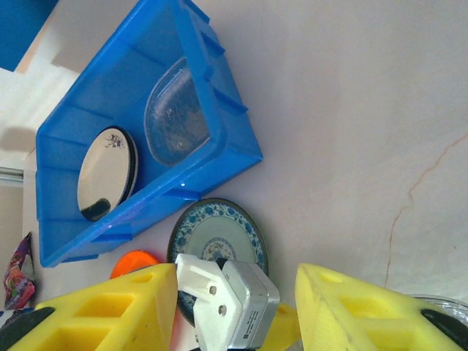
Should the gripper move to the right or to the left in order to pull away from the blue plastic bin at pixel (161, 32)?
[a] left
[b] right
b
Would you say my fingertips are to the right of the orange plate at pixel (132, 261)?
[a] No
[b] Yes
b
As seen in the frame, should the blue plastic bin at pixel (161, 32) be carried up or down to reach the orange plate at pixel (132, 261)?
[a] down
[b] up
a
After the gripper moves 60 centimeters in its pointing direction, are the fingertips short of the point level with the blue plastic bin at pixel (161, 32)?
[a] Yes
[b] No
b
